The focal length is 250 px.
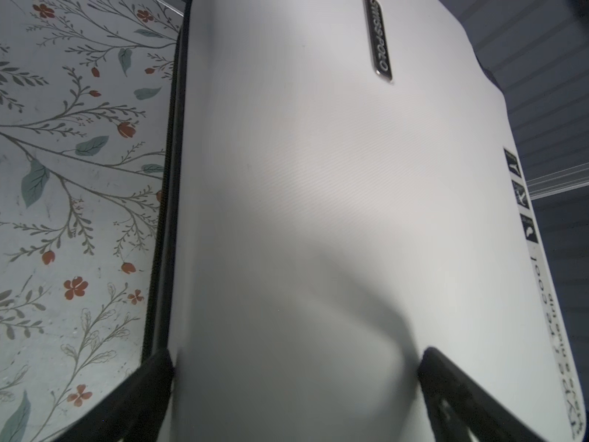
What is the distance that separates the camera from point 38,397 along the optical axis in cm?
18.7

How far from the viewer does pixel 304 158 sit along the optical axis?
9.3 cm

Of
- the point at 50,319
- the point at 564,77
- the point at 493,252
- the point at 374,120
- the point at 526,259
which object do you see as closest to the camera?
the point at 374,120

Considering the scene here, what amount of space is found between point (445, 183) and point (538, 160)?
671mm

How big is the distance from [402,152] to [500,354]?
0.107m

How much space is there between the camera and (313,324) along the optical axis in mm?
82

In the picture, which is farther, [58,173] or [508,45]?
[508,45]

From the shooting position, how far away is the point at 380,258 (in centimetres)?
9.9

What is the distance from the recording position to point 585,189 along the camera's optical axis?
582 mm

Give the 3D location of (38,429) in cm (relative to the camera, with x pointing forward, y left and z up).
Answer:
(18.3, 18.9, -14.3)

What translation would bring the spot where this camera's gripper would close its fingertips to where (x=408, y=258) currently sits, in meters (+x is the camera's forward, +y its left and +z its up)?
(0.012, -0.049, 0.036)

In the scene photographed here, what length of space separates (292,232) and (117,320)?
0.726 feet

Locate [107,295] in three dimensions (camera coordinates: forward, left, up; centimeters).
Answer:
(22.1, 16.7, -6.2)

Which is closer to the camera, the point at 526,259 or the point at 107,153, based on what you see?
the point at 526,259

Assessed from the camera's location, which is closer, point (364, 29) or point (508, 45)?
point (364, 29)

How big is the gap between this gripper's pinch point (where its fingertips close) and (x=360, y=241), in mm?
51

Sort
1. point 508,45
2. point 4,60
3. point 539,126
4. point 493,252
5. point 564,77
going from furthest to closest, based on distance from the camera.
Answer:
point 539,126 → point 564,77 → point 508,45 → point 4,60 → point 493,252

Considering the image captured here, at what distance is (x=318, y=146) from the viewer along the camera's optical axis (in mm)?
97

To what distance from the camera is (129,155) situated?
0.256 meters

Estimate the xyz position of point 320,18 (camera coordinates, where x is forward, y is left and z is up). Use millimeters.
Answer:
(118, -12, 90)

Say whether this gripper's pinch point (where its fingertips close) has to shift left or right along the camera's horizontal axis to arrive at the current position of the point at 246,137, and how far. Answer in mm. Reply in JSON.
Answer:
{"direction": "left", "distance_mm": 17}

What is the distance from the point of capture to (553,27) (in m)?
0.335

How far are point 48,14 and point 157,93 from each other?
0.109 m

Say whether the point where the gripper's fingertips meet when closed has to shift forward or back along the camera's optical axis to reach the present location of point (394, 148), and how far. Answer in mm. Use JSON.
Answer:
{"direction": "forward", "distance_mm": 26}

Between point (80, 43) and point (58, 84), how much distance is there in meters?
0.052

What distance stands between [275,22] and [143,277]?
0.755ft

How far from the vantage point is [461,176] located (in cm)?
14.7
